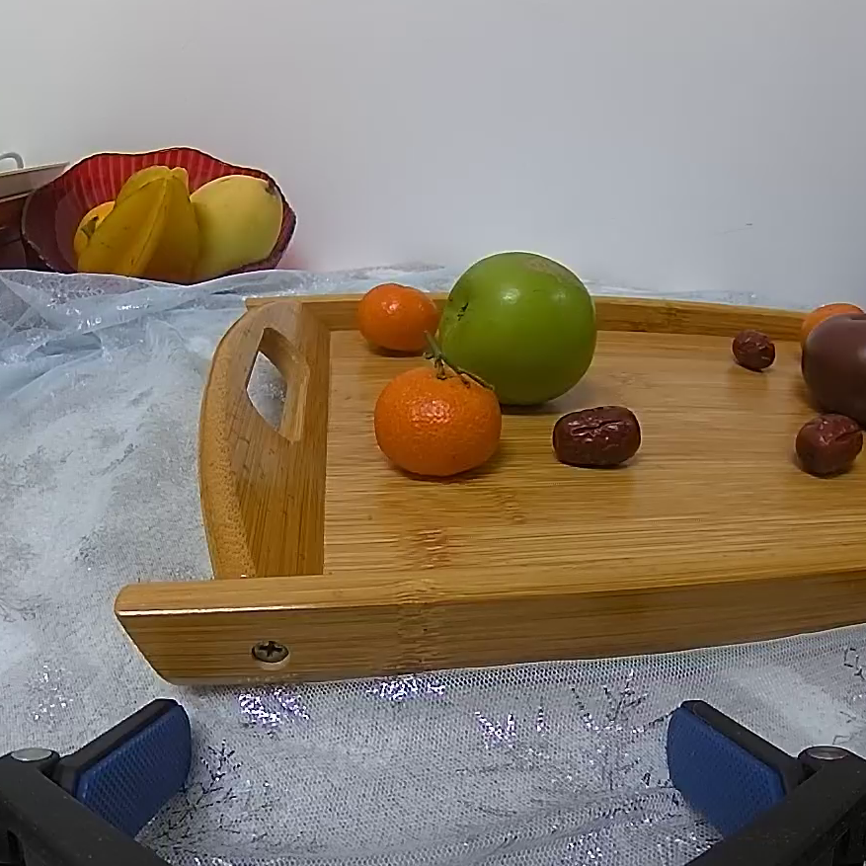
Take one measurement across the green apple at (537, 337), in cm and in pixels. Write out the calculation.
Physical size ≈ 5.8 cm
Opposite edges: (459, 278), (584, 373)
Apparent size = √((584 − 459)² + (373 − 278)²) = 157 px
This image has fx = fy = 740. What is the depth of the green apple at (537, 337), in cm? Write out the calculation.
Depth = focal length × physical size ÷ apparent size = 740 × 5.8 ÷ 157 = 27.3 cm
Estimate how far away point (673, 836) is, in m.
0.134
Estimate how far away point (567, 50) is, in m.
0.593
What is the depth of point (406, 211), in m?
0.671
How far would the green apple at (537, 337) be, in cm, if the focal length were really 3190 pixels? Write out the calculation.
Depth = focal length × physical size ÷ apparent size = 3190 × 5.8 ÷ 157 = 117.8 cm
